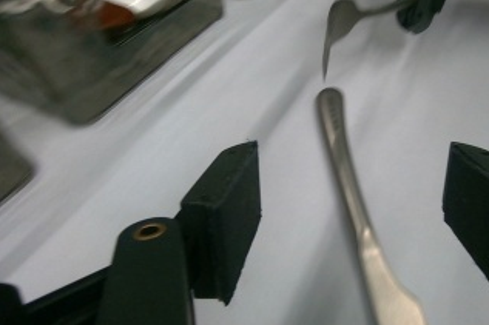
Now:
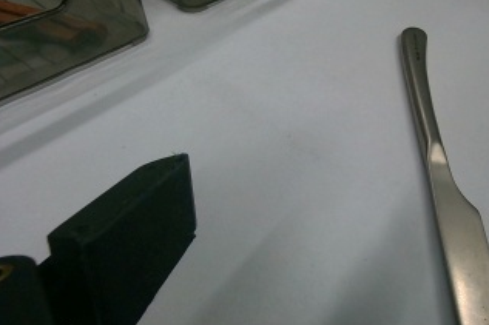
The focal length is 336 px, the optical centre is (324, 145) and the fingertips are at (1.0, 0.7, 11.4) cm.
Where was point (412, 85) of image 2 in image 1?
[332, 158]
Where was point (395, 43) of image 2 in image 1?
[313, 106]
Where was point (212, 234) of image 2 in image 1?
out of view
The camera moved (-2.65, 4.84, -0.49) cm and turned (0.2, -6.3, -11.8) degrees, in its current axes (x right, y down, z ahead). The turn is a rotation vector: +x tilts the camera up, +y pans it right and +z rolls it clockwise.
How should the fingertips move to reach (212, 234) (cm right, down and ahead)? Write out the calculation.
Match in image 1: out of view, so can't triangulate
Depth by eye ≈ 12.7 cm
Right of the camera = (x − centre x) × depth / focal length = (212 − 324) × 12.7 / 336 = -4.2 cm
Down from the camera = (y − centre y) × depth / focal length = (234 − 145) × 12.7 / 336 = 3.4 cm
Offset = (right, down, depth) − fingertips = (-4.2, 3.4, 12.7) − (1.0, 0.7, 11.4) = (-5.2, 2.7, 1.3) cm
Between the fingers? no
